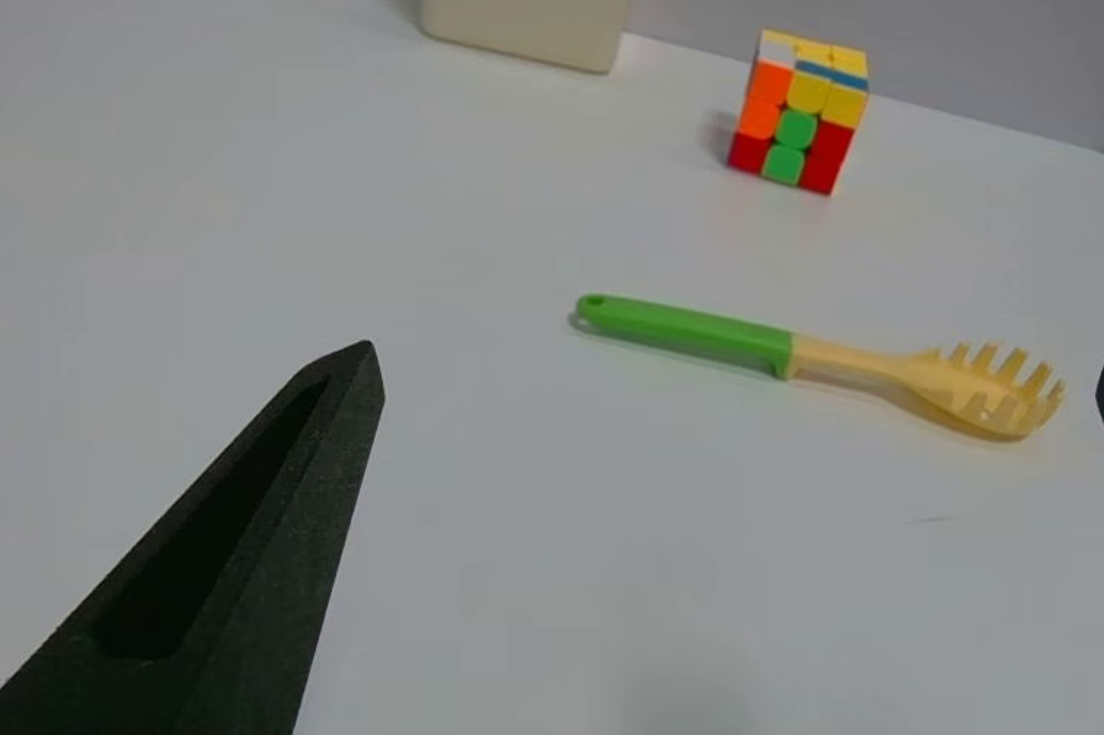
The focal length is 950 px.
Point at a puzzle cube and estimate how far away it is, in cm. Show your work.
Location: (806, 90)
Edges: (782, 182), (820, 42)
Size in pixels = √((820 − 782)² + (182 − 42)²) = 145 px
Real size ≈ 7.1 cm
Distance = focal length × real size ÷ size in pixels = 950 × 7.1 ÷ 145 = 46.5 cm
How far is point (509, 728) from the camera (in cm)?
21.2
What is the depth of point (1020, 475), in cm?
32.6
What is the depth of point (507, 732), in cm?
21.1
